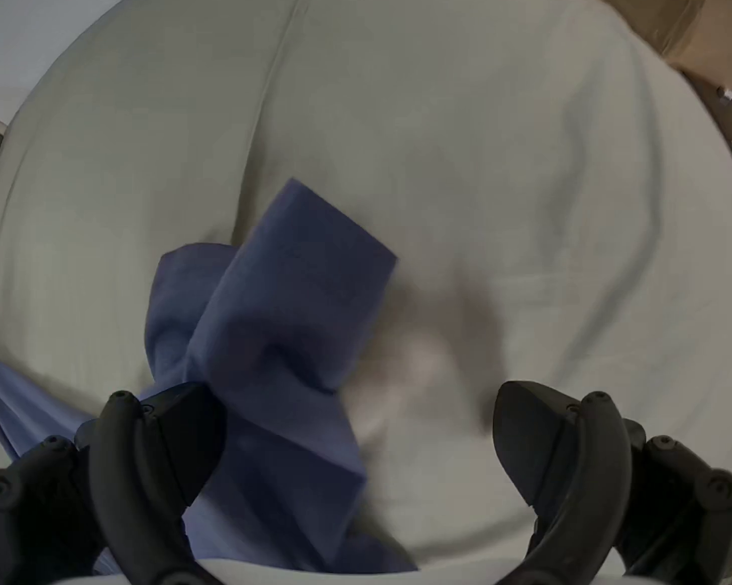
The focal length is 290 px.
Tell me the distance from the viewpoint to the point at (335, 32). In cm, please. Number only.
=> 12.3
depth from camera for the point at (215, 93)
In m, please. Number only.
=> 0.124
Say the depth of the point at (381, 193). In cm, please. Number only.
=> 11.0
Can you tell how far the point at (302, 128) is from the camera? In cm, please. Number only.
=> 11.6
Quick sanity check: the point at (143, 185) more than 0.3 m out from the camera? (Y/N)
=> N.
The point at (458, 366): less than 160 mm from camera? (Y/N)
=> Y.
